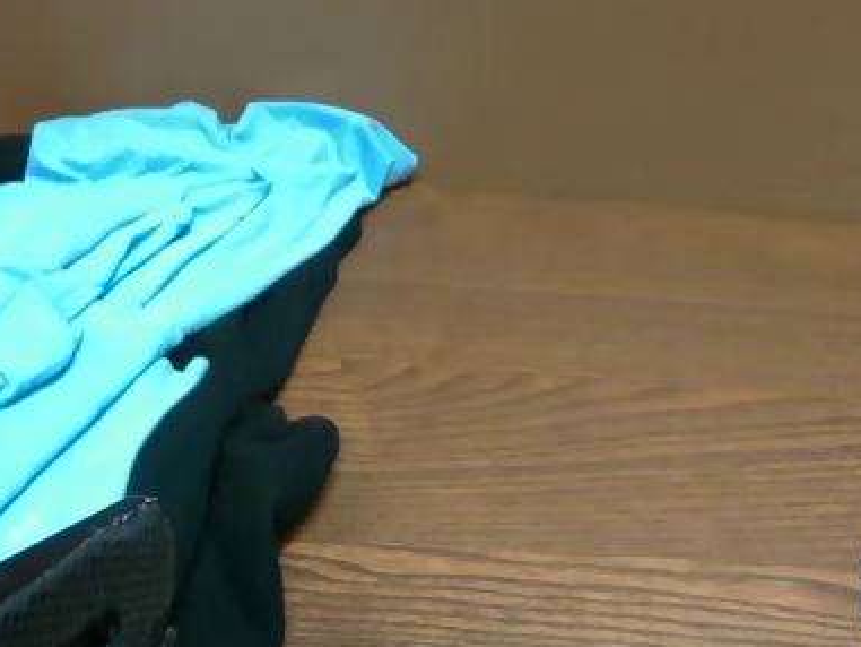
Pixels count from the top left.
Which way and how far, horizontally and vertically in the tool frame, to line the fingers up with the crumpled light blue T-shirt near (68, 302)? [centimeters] Left: 22.1 centimeters, down: 9.3 centimeters.
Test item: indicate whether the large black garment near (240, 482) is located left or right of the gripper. Left.
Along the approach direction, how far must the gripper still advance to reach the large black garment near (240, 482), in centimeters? 14.1 centimeters.
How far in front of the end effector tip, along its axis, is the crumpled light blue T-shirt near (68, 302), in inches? 9.5 inches.
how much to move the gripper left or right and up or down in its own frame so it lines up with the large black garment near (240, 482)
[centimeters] Left: 10.6 centimeters, down: 11.6 centimeters.
